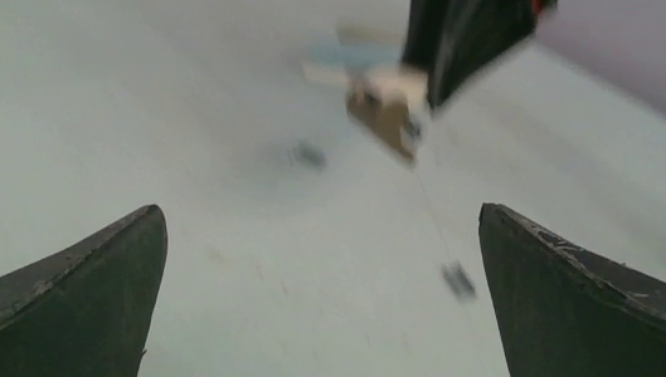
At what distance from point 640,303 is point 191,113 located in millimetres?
429

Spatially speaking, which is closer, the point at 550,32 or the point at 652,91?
the point at 652,91

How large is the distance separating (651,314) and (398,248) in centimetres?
33.3

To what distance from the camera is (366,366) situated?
1.079ft

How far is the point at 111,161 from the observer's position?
402mm

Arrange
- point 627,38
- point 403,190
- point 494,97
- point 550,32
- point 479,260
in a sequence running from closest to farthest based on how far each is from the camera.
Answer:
1. point 479,260
2. point 403,190
3. point 494,97
4. point 627,38
5. point 550,32

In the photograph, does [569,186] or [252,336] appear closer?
[252,336]

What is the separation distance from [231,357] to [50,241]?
13.7 centimetres

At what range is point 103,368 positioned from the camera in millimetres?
110

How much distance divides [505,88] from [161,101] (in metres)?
0.400

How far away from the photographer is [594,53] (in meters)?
0.772

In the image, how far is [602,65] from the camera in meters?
0.771

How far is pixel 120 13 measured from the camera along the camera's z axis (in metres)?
0.564

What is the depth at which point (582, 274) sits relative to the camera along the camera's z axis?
94 millimetres

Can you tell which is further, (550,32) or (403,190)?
(550,32)

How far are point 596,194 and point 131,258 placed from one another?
19.61 inches

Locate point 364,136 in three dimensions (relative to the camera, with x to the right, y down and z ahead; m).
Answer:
(0.029, -0.049, 0.503)

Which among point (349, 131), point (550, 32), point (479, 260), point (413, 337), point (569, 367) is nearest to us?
point (569, 367)

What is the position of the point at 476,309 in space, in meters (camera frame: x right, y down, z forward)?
(0.099, 0.084, 0.382)

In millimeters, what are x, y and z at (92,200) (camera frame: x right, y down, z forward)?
(-166, 8, 371)

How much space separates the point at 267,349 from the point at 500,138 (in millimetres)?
348

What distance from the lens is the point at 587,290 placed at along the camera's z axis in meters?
0.090

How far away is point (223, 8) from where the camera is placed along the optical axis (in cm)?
62.9
